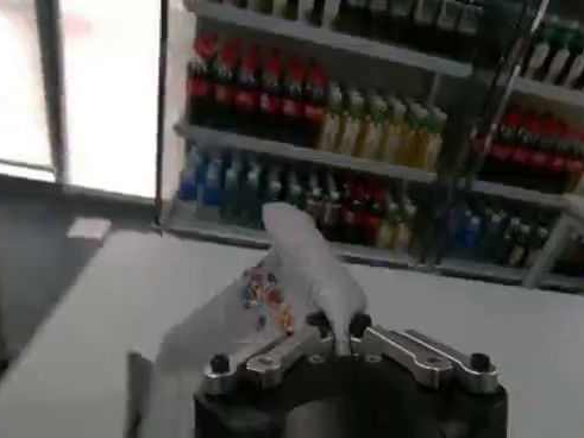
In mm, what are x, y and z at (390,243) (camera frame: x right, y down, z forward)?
(375, 92, 1466)

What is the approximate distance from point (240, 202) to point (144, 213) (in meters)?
0.93

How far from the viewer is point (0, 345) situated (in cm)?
116.2

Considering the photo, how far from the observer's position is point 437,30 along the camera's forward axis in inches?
47.12

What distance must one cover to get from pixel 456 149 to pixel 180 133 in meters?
0.89

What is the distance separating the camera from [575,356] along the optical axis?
52.5cm

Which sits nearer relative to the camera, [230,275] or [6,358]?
[230,275]

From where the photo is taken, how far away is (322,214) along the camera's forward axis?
1397 mm

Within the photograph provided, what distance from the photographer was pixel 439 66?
1202 millimetres

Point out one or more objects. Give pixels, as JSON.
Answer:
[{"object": "grey T-shirt", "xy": [307, 264]}]

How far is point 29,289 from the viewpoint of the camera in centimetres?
152.2

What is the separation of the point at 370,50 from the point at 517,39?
1.335 ft

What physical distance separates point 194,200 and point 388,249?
73.2 cm

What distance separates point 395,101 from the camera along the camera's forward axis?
130.5 centimetres

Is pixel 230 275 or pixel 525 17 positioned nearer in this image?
pixel 230 275

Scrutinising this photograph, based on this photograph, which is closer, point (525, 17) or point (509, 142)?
point (525, 17)

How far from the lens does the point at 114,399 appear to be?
0.36 meters

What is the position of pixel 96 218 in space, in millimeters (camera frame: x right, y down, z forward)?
(-961, -2, 1990)
